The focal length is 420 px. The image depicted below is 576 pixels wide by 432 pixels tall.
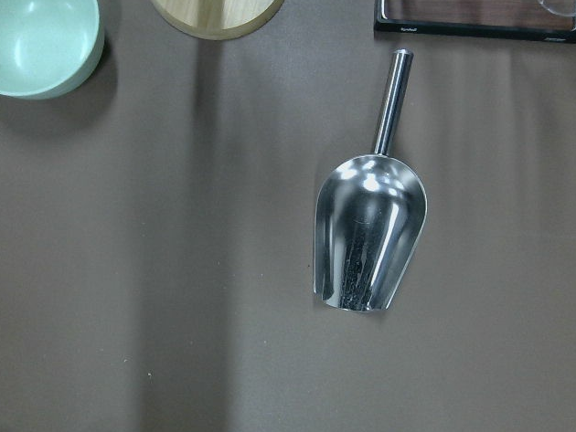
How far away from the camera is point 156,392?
401mm

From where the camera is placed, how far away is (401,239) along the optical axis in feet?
1.256

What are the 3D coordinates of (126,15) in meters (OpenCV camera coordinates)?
(-0.163, -0.202, 0.425)

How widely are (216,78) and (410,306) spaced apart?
29.5 centimetres

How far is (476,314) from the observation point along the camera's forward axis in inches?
16.06

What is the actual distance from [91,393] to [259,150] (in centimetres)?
28.2

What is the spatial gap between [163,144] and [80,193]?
9.4 centimetres

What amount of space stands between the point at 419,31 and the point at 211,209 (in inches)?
10.73

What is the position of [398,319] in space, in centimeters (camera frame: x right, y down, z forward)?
(10.6, 9.9, 40.7)

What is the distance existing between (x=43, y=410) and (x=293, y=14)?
456 millimetres

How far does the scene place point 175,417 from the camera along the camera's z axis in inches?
15.75

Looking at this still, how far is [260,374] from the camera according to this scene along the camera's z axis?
40.3 cm

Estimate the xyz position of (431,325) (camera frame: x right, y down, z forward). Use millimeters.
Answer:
(138, 106, 407)

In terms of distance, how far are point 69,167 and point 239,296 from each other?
0.685 feet

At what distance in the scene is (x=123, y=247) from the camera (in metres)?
0.410

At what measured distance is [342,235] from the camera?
0.386 metres

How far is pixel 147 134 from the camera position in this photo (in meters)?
0.417

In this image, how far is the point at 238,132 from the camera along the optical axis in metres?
0.418
